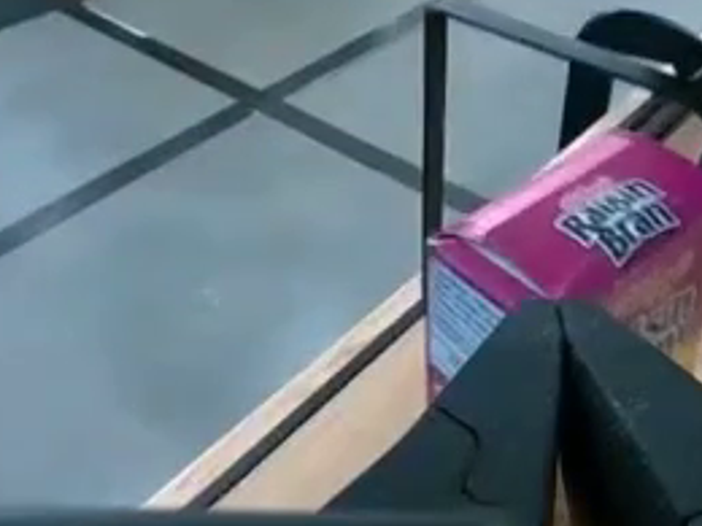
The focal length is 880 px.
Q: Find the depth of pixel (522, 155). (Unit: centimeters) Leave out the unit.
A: 196.1
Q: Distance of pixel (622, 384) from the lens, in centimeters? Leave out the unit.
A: 7.8
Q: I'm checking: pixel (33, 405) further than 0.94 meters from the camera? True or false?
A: True.
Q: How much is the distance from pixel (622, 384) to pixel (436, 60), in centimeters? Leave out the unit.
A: 21.9
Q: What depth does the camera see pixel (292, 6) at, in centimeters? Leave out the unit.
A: 259.2
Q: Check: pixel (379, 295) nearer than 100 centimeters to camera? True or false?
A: False.
